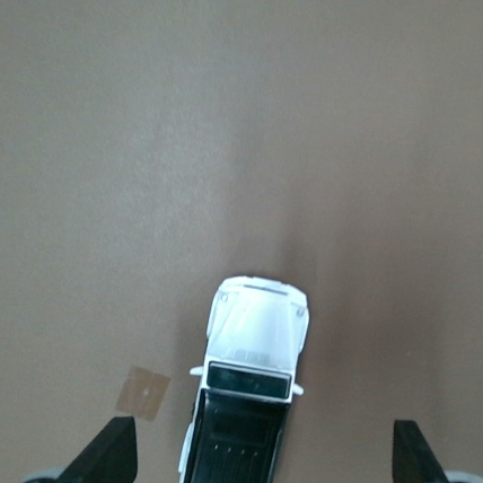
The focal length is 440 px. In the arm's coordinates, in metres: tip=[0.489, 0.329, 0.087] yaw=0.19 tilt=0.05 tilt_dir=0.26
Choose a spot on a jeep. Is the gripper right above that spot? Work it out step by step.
Jeep: pixel (246, 397)
Going straight down, the gripper lands at: (269, 376)
Offset right in the image ≈ -0.012 m
Offset up in the image ≈ -0.009 m
Image right, in the arm's axes = (cos(yaw), sin(yaw)) = (cos(0.19), sin(0.19)) = (0.982, 0.189)
Image up, in the arm's axes = (-sin(yaw), cos(yaw)) = (-0.189, 0.982)
Move = offset right × image right + offset up × image up = -0.012 × (0.982, 0.189) + (-0.009) × (-0.189, 0.982) = (-0.010, -0.011) m
Target = tip + move = (0.489, 0.329) + (-0.010, -0.011) = (0.479, 0.318) m
Distance to move = √((-0.010)² + (-0.011)²) = 0.015 m
Lined up (within 0.02 m)? 0.015 < 0.02, so yes
